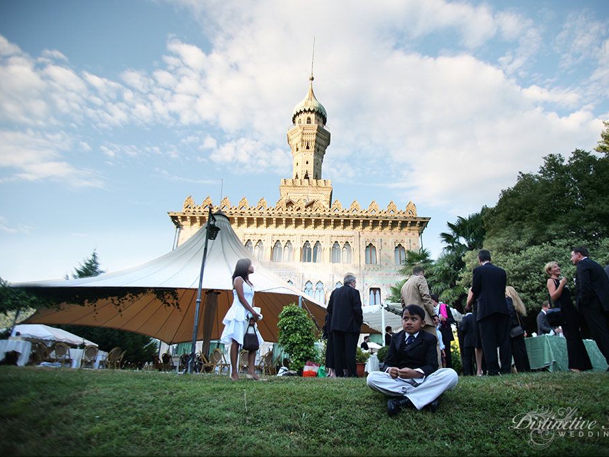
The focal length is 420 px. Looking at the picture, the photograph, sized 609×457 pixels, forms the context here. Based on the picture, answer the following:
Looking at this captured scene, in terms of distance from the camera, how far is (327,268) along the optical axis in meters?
30.0

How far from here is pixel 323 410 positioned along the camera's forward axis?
446cm

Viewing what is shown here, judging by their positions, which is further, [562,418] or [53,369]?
[53,369]

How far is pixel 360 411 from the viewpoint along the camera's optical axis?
4456 millimetres

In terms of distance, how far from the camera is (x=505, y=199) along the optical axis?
2430 cm

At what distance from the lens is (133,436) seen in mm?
3681

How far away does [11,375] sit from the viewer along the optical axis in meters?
3.52

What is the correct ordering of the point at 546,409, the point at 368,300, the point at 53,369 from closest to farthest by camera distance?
the point at 546,409, the point at 53,369, the point at 368,300

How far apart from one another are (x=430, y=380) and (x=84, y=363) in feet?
41.4

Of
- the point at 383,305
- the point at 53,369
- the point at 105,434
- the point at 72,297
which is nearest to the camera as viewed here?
the point at 105,434

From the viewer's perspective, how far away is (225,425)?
4.02 meters

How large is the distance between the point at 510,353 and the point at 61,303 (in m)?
10.6

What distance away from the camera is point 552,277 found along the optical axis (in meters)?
6.60

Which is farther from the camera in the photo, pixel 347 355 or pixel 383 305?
pixel 383 305

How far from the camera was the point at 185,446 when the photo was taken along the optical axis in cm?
363

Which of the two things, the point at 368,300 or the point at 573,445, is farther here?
the point at 368,300

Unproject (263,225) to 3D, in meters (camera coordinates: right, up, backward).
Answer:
(-3.07, 0.20, -31.34)

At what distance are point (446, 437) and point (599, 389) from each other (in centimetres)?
226

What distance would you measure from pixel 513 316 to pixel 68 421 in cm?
674

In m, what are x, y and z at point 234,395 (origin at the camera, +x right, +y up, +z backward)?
(-0.80, -1.93, -4.81)

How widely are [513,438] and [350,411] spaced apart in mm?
1604

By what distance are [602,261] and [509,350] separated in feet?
50.9

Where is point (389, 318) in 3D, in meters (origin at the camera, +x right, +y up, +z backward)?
(3.60, -3.82, -17.45)
